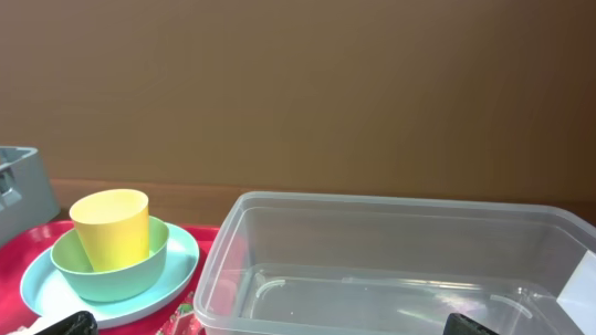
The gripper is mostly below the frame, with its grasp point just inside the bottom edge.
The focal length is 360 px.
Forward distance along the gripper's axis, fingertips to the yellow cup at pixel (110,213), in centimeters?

about 25.3 centimeters

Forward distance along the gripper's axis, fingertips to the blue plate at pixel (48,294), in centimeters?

about 21.8 centimeters

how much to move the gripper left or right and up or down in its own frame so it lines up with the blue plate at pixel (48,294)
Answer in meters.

left: 0.229 meters / down: 0.171 meters

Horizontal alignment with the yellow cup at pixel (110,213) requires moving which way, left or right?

left

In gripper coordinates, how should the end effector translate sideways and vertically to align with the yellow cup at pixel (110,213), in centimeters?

left: 16.5 centimeters / down: 9.6 centimeters

